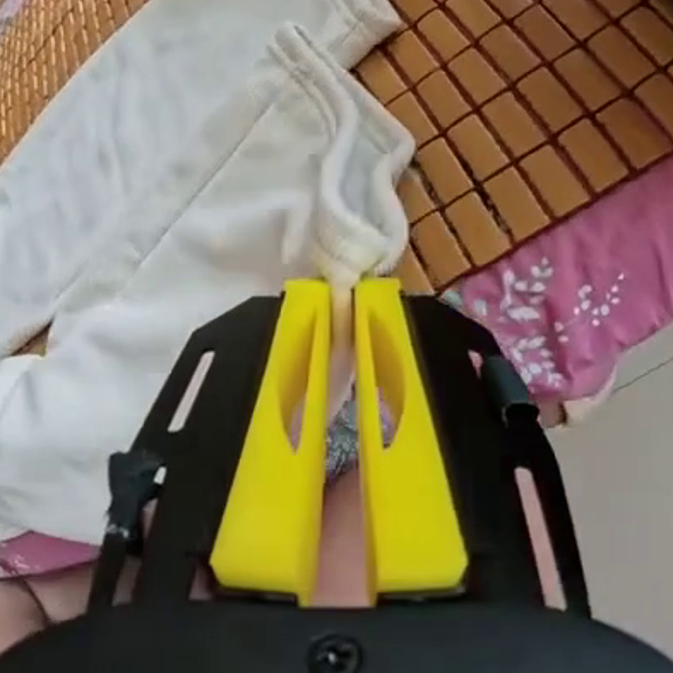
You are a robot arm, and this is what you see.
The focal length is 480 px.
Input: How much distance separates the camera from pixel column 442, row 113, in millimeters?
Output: 262 mm
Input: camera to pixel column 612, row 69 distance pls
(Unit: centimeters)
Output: 21.2 cm
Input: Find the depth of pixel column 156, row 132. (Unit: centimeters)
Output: 36.5 cm
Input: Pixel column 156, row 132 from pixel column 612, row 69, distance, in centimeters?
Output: 34.3 cm
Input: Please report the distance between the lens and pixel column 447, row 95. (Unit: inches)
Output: 10.3 in
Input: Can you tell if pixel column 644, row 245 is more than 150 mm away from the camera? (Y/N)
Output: Y
